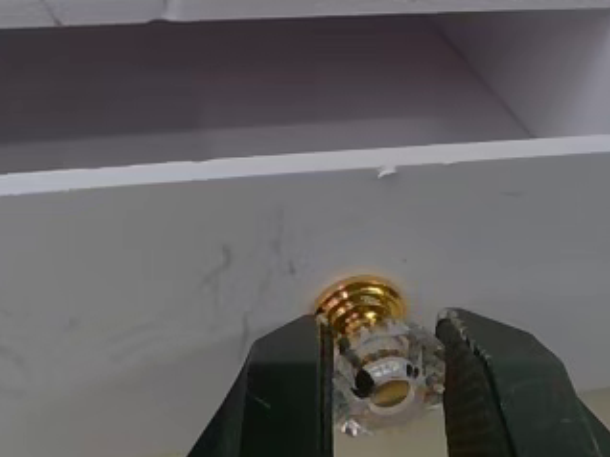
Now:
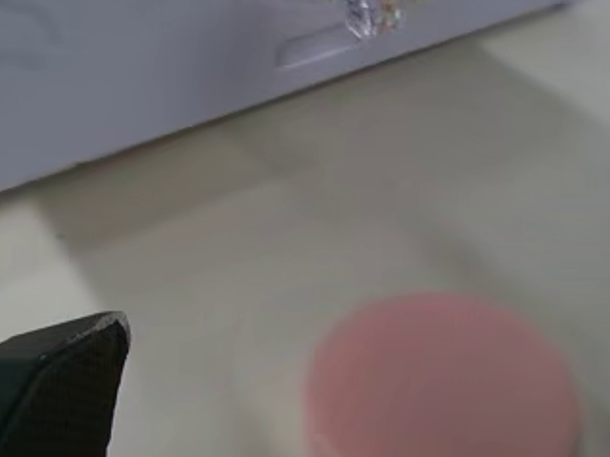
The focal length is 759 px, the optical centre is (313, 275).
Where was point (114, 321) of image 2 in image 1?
on the gripper
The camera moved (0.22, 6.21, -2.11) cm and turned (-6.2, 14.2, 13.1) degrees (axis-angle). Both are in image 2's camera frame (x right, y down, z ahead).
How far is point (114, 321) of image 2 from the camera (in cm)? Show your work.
Same point in image 1: it moves with the camera, so can't triangulate
Depth by eye ≈ 9.6 cm
